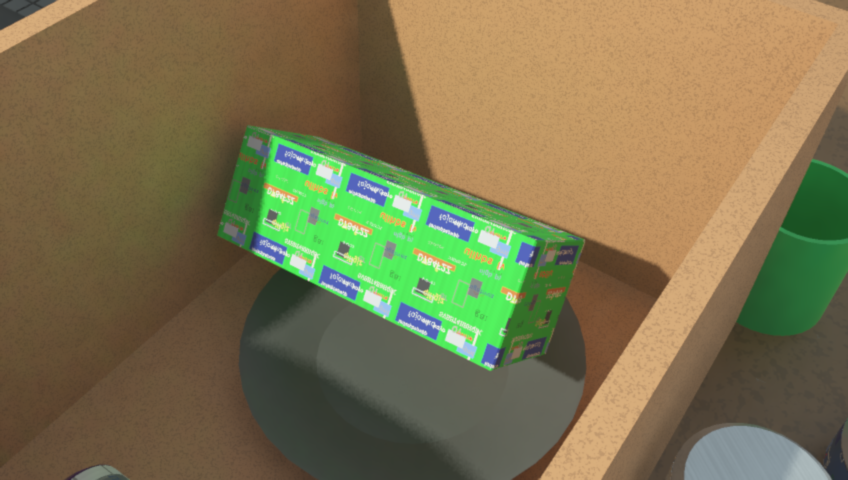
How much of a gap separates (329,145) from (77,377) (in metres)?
0.195

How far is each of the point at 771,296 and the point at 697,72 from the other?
15.9 centimetres

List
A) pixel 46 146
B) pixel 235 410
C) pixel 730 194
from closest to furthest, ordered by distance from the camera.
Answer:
pixel 730 194
pixel 46 146
pixel 235 410

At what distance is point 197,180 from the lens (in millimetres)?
497

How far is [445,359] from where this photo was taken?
0.515 m

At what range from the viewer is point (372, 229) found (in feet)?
1.476

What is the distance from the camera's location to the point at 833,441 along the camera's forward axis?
0.474 metres

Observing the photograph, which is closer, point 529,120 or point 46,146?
point 46,146

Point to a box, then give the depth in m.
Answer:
(401, 245), 0.441 m

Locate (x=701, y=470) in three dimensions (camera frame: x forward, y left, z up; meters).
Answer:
(0.341, -0.109, -0.091)

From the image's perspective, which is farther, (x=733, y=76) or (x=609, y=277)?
(x=609, y=277)

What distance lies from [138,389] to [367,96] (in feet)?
0.811

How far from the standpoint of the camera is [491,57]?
0.517 m

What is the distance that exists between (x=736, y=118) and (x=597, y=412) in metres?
0.256

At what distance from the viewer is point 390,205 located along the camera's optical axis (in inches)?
17.49

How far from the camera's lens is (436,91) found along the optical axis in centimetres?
56.1

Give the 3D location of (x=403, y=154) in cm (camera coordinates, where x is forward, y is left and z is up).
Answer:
(61.9, 1.5, 6.1)

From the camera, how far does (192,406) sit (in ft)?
1.615
